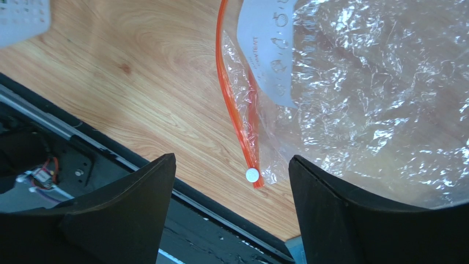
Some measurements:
<question>So is the white label located at <272, 69> left of the fingers, or right of them?</question>
<answer>right</answer>
<question>Tell me how far into the scene the white label located at <272, 69> sits, measured from the camera. Spell it out.</question>
<answer>twenty-eight centimetres</answer>
